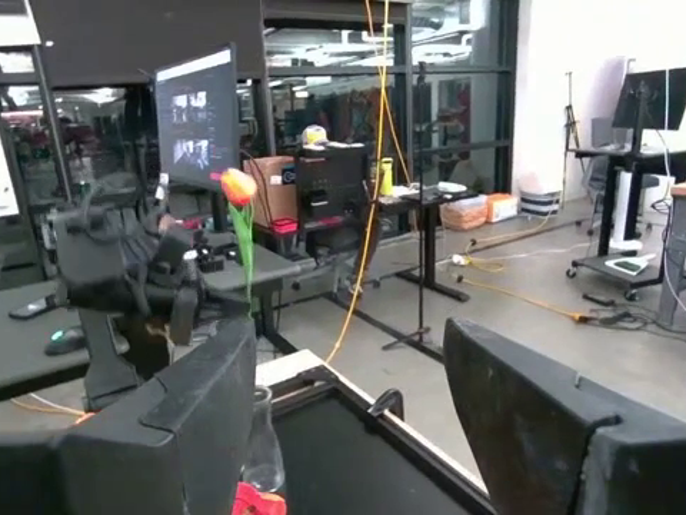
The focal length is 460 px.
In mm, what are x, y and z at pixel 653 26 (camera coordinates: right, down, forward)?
(3061, -2279, 4712)

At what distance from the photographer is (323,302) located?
3485 millimetres

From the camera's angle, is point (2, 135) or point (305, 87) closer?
point (2, 135)

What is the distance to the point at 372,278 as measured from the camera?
3.792 metres

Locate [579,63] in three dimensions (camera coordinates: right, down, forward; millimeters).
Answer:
(2520, -2069, 5060)

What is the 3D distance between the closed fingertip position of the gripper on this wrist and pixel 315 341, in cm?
284.1

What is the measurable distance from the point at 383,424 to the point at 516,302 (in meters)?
2.832

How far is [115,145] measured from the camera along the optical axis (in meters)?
3.184

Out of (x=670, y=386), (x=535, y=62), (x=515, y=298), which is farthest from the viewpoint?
(x=535, y=62)

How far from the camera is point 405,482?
2.160 feet

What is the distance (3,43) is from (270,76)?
183.4 cm

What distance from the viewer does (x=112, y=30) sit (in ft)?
9.723

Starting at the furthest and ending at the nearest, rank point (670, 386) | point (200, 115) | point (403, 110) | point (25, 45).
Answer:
point (403, 110), point (25, 45), point (670, 386), point (200, 115)

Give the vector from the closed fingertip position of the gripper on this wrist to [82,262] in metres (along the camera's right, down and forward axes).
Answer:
(-0.251, -0.014, 0.313)

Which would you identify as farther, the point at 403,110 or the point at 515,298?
the point at 403,110

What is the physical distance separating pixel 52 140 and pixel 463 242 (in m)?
3.656

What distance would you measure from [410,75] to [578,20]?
2077 millimetres

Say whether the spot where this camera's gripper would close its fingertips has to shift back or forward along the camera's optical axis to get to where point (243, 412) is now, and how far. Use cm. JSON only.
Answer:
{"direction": "back", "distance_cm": 2.2}

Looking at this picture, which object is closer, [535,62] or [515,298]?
[515,298]

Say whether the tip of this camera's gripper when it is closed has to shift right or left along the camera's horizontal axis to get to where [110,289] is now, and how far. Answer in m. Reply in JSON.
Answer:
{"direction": "left", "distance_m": 0.233}

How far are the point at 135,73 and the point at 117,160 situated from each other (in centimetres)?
61.4

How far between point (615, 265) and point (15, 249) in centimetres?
418.8

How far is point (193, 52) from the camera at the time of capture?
328.0cm

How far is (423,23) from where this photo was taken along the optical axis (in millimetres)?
4478

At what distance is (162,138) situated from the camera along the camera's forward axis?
135.0 centimetres

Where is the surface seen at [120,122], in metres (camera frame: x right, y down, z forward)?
(-1.571, -0.955, 3.171)

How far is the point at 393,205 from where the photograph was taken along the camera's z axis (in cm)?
295.4
